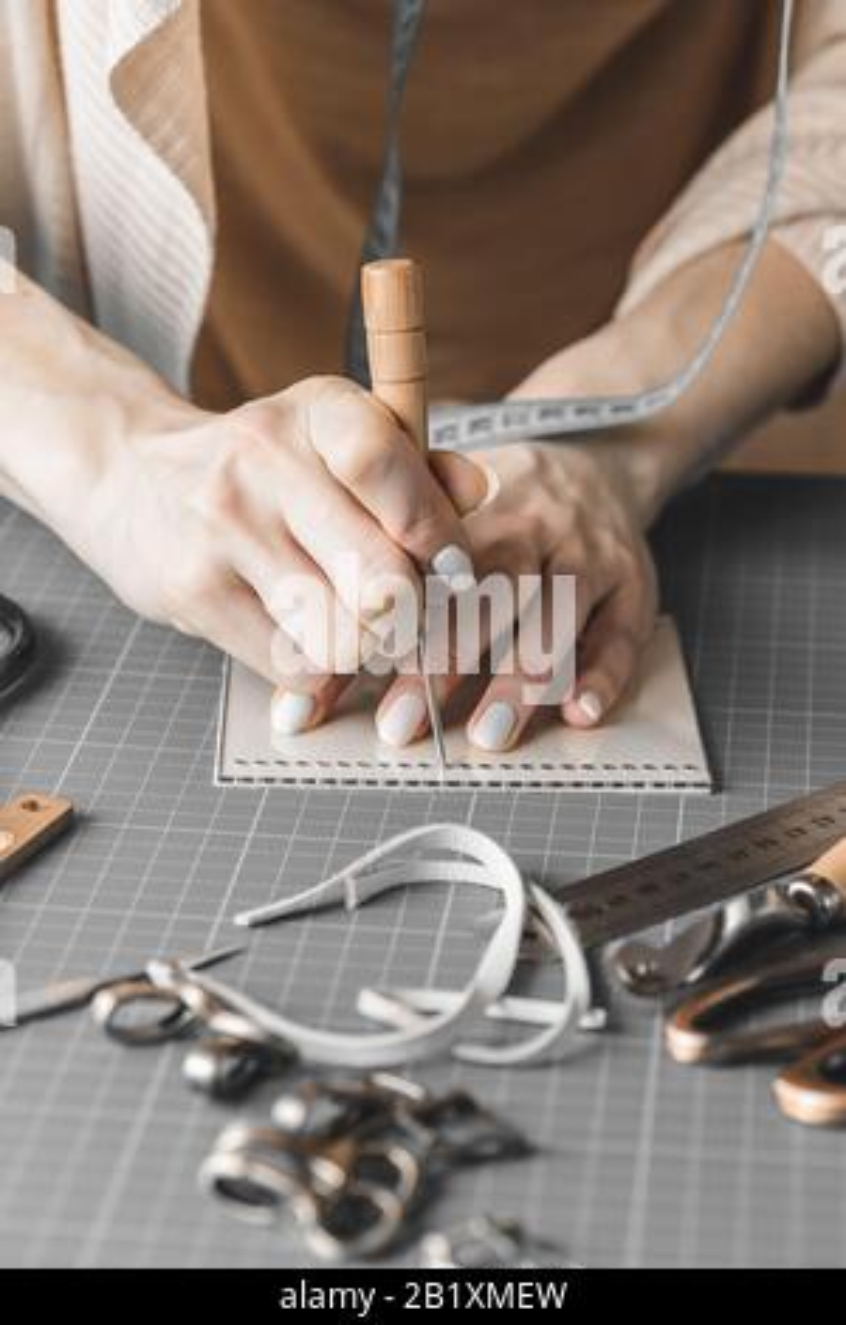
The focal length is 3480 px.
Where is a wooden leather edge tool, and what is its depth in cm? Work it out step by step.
Pixel: (401, 393)
Opposite edges: (390, 263), (441, 776)
Size in pixels = sqrt((441 - 390)^2 + (776 - 263)^2) = 516 px
Actual size: about 12.7 cm
Depth = focal length * actual size / size in pixels = 3480 * 12.7 / 516 = 85.7 cm
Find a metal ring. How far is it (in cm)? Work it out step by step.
Pixel: (255, 1188)
Opposite edges: (201, 1165), (317, 1213)
Size in pixels = sqrt((317 - 201)^2 + (1213 - 1165)^2) = 126 px
Actual size: about 2.7 cm
Depth = focal length * actual size / size in pixels = 3480 * 2.7 / 126 = 74.6 cm
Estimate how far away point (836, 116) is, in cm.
108.4
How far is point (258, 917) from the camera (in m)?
0.853
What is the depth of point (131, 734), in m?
0.946
